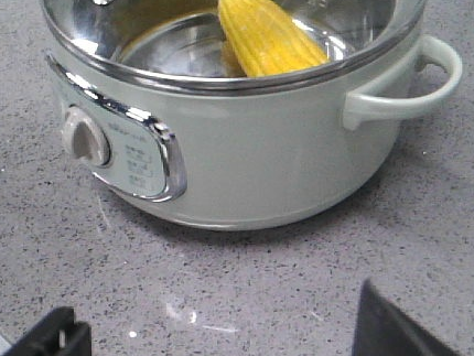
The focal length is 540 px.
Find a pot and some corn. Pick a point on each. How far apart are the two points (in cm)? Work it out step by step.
Pot: pixel (207, 146), depth ~ 29.3 cm
Corn: pixel (269, 45), depth ~ 36.4 cm
Difference across the image ~ 8.4 cm
Depth difference = 36.4 - 29.3 = 7.1 cm
Straight-line distance = sqrt(difference across the image**2 + depth difference**2) = sqrt(8.4**2 + 7.1**2) = 11.0 cm
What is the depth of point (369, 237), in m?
0.373
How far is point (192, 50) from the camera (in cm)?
45.2
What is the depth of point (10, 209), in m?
0.405
